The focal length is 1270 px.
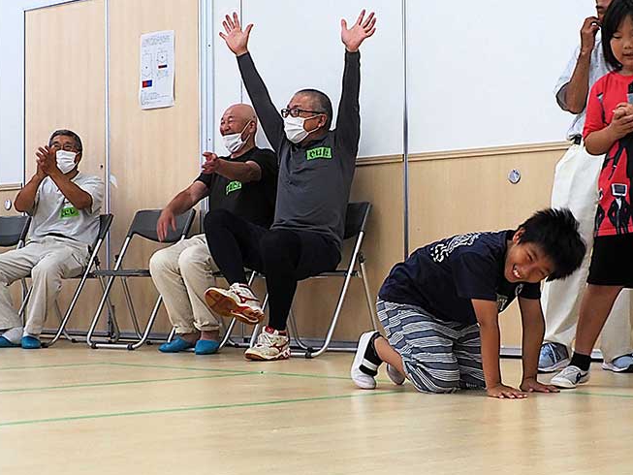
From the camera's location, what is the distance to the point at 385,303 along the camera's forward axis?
4.16m

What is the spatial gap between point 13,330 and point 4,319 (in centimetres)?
12

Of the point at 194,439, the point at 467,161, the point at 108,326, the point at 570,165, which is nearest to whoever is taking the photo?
the point at 194,439

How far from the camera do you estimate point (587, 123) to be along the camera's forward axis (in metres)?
4.51

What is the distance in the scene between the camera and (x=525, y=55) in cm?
579

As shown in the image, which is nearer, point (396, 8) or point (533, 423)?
point (533, 423)

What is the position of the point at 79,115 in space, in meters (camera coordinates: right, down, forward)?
(-1.47, -0.75, 7.86)

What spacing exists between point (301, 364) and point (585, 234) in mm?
1334

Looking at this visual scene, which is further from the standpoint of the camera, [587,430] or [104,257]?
[104,257]

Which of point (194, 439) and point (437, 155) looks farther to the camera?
point (437, 155)

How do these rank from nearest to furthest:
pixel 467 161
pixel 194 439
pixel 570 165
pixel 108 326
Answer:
pixel 194 439 < pixel 570 165 < pixel 467 161 < pixel 108 326

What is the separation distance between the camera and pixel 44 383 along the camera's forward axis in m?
4.47

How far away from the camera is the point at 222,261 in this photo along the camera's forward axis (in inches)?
232

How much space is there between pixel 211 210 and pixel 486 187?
132 cm

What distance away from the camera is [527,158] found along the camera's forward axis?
227 inches

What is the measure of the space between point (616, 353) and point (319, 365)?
1.22 m

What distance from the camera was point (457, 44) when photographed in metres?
6.04

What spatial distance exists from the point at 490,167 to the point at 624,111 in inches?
65.8

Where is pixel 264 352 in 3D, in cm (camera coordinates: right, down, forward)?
(-23, 51, 558)

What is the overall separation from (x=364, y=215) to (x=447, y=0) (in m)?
1.09

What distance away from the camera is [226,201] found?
21.5ft

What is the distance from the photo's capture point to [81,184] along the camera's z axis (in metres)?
7.26

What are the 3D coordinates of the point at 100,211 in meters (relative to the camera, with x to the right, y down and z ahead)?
(-1.26, -0.15, 7.42)
